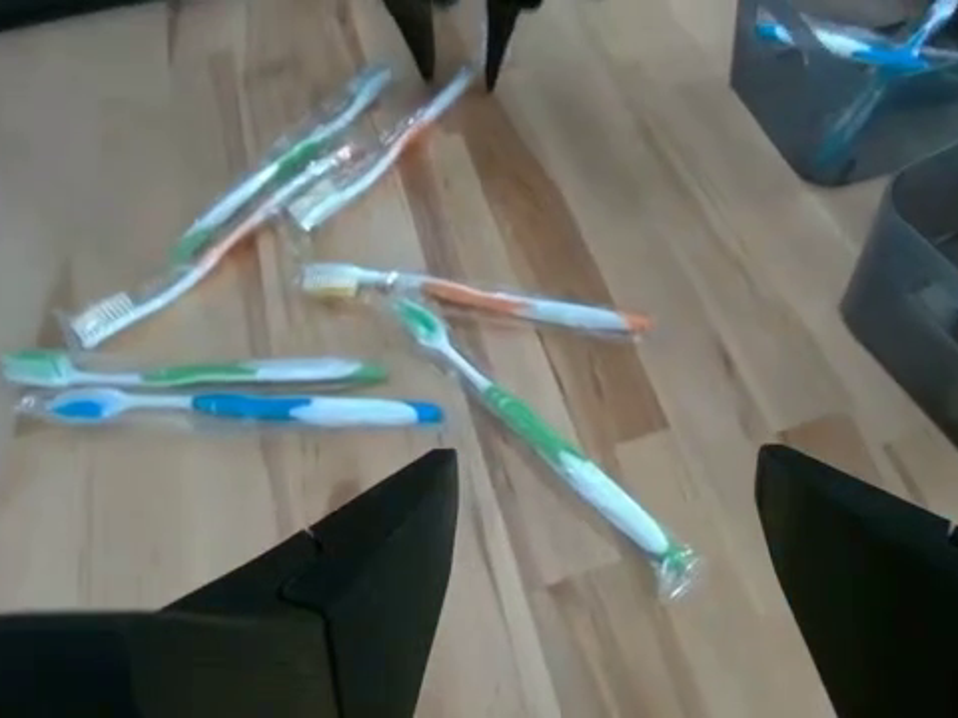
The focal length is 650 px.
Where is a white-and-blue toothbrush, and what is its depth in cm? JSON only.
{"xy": [76, 405], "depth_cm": 31.4}
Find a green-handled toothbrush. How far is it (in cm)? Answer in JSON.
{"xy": [36, 367], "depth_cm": 32.5}
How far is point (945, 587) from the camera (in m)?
0.063
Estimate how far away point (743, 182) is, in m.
0.387
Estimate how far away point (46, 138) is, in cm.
41.9
